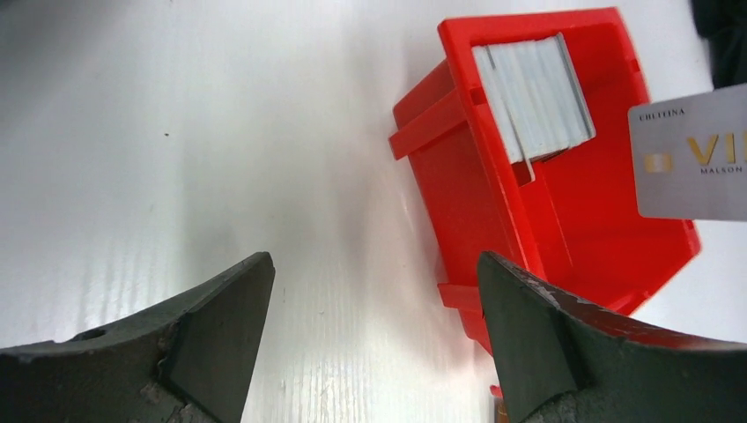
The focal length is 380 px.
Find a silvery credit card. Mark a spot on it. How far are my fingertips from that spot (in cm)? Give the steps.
Where the fingertips would meet: at (374, 260), depth ≈ 14.9 cm
Silvery credit card: at (688, 129), depth ≈ 17.5 cm
Ahead = object depth - fingertip depth = 17.5 - 14.9 = 2.6 cm
Right of the fingertips ≈ 14.5 cm
Down from the fingertips ≈ -5.7 cm
Distance = √(ahead² + right² + down²) = √(2.6² + 14.5² + (-5.7)²) = 15.8 cm
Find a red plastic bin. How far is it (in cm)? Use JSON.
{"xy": [561, 222], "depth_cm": 26.5}
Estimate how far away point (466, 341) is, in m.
0.23
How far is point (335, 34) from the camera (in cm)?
22.3
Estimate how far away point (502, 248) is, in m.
0.17
